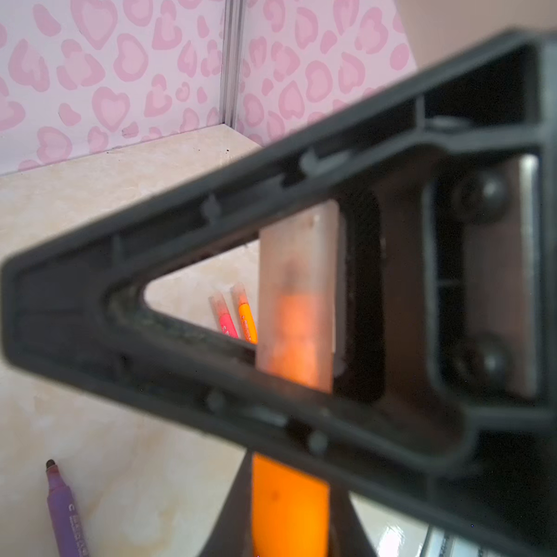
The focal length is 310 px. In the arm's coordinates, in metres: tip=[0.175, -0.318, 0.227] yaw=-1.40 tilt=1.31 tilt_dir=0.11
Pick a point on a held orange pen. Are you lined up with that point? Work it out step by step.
Held orange pen: pixel (286, 526)
Where the gripper would land, going straight down: below the image
Gap right in the image ≈ -0.006 m
Gap up in the image ≈ -0.020 m (measured parallel to the ground, though from here the point appears above the landing spot)
Image right, in the arm's axes = (cos(yaw), sin(yaw)) = (cos(-1.40), sin(-1.40)) = (0.170, -0.985)
Image up, in the arm's axes = (-sin(yaw), cos(yaw)) = (0.985, 0.170)
Move = gap right × image right + gap up × image up = -0.006 × (0.170, -0.985) + (-0.020) × (0.985, 0.170) = (-0.021, 0.003) m
Target = tip + move = (0.175, -0.318) + (-0.021, 0.003) = (0.154, -0.315) m
Distance to move = √((-0.021)² + 0.003²) = 0.021 m
Lined up (within 0.02 m)? 0.021 ≥ 0.02, so no
